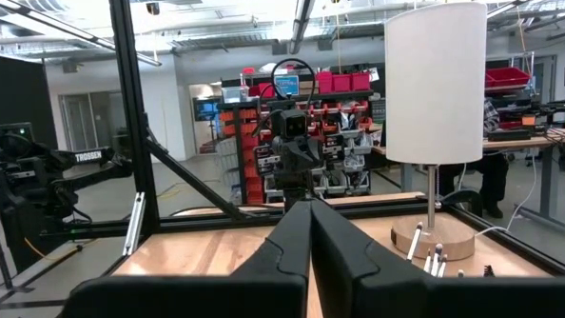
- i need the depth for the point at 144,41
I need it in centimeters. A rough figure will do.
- 456 centimeters
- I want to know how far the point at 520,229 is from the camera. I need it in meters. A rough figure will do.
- 2.49 meters
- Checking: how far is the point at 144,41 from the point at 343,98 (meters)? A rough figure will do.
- 3.66 meters
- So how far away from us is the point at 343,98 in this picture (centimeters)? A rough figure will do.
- 225 centimeters
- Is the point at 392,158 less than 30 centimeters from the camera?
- no
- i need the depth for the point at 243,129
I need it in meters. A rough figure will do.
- 2.60 meters
